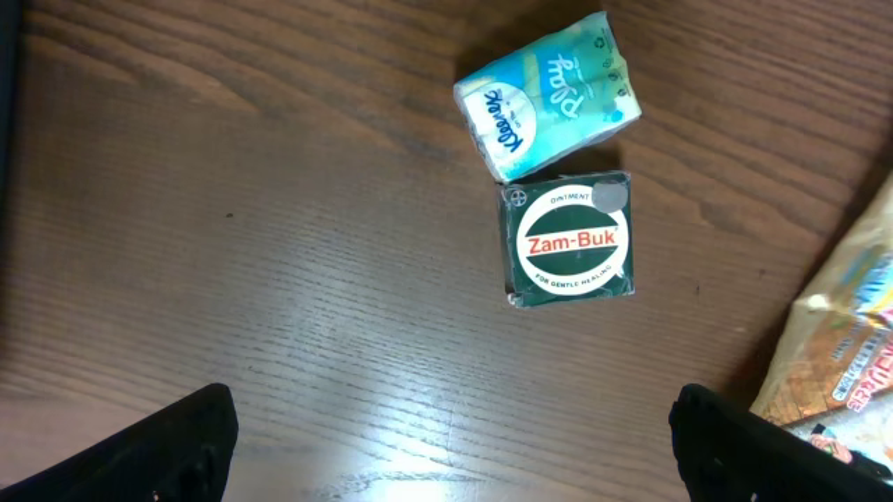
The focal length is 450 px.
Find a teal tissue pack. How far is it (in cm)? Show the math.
Pixel: (547, 99)
Opposite edges: (473, 137), (625, 64)
Apparent size = √((625 - 473)² + (137 - 64)²) = 169 px
True size ≈ 7.6 cm
Depth = focal length × true size / apparent size = 450 × 7.6 / 169 = 20.2 cm
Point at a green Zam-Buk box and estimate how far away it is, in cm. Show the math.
Pixel: (565, 223)
Opposite edges: (503, 247), (630, 232)
Apparent size = √((630 - 503)² + (247 - 232)²) = 128 px
True size ≈ 6.3 cm
Depth = focal length × true size / apparent size = 450 × 6.3 / 128 = 22.1 cm
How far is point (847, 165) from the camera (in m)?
0.246
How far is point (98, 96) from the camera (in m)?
0.225
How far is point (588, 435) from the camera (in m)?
0.273
